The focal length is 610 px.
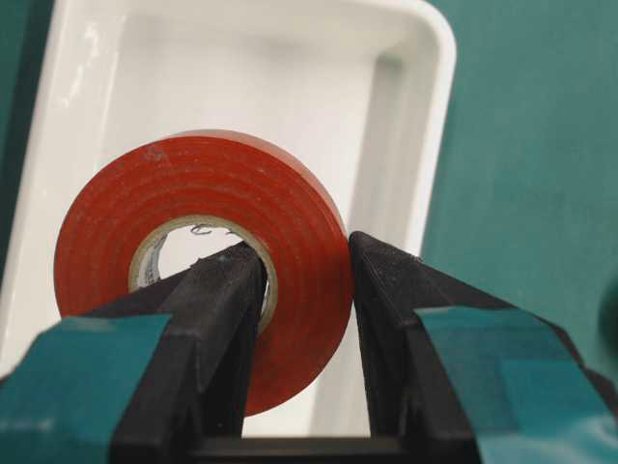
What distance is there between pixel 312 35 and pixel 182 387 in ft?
1.067

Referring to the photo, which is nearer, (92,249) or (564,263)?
(92,249)

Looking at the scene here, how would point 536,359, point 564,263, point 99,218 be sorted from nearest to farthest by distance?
point 536,359 < point 99,218 < point 564,263

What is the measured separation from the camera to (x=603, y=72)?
37.8 centimetres

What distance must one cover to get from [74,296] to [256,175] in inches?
2.10

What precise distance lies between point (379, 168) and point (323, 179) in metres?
0.035

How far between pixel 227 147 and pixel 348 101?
256mm

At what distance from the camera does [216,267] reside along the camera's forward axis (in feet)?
0.421

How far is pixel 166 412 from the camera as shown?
7.4 cm

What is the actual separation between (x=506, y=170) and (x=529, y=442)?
331mm

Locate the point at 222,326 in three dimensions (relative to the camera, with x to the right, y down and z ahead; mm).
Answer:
(-14, 18, 109)

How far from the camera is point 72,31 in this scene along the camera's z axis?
35.0 cm

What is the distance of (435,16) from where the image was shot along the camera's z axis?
0.335 metres

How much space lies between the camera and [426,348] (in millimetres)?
91

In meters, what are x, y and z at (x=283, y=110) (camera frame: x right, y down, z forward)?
(-0.011, -0.073, 0.385)

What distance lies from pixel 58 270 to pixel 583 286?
32.6 cm

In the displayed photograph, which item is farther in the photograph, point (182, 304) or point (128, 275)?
point (128, 275)

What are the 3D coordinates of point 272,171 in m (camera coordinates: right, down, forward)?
(-0.006, -0.013, 0.140)

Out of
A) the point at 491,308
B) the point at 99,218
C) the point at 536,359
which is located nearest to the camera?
the point at 536,359

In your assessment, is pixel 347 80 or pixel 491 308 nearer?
pixel 491 308

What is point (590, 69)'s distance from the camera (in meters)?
0.378

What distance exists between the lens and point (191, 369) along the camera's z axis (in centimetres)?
8.9

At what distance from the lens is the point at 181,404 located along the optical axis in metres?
0.079
